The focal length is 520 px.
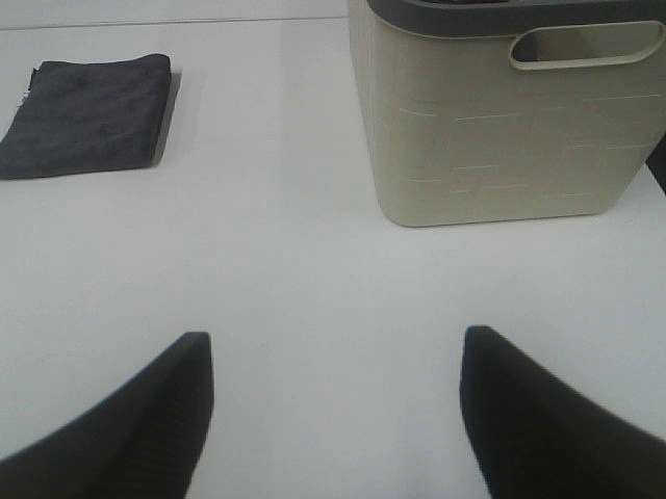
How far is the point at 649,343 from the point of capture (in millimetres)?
386

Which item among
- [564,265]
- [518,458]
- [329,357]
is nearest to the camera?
[518,458]

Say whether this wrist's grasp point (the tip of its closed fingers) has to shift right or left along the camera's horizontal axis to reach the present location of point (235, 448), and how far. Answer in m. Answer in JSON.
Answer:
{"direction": "left", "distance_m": 0.064}

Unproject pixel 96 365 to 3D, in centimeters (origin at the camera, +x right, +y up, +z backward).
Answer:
(-17.2, -9.7, -38.2)

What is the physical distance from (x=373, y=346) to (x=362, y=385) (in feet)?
0.102

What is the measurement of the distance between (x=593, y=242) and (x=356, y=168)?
0.220 m

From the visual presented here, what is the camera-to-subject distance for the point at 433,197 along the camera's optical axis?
0.422 metres

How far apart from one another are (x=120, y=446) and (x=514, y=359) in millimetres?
70

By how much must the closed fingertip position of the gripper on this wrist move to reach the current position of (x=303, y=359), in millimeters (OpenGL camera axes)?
(-22, -62, -261)

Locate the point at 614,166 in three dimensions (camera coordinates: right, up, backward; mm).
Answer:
(220, 51, -411)

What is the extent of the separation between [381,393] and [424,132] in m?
0.185

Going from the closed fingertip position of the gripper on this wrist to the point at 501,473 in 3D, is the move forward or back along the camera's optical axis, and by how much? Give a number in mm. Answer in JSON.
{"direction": "back", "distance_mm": 21}

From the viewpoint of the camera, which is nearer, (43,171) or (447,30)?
(447,30)

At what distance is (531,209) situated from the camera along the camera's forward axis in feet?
1.470

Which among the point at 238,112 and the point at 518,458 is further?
the point at 238,112

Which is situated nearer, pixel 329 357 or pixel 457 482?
pixel 457 482

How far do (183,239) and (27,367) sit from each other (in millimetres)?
149

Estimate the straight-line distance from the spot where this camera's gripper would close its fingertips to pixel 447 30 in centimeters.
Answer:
23.8

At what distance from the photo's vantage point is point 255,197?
1.599 feet

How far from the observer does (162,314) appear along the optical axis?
0.408 m

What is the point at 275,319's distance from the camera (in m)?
0.403

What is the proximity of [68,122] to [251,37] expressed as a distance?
0.250 metres

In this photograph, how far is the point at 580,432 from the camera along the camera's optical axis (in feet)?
0.248

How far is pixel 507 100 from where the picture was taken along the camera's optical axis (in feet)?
1.131

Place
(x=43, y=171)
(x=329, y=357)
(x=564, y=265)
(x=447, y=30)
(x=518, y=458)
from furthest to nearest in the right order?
(x=43, y=171) > (x=564, y=265) > (x=329, y=357) > (x=447, y=30) > (x=518, y=458)

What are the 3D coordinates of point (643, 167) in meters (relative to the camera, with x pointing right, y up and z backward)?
(0.298, 0.061, -0.505)

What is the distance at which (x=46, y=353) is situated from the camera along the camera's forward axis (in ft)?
1.273
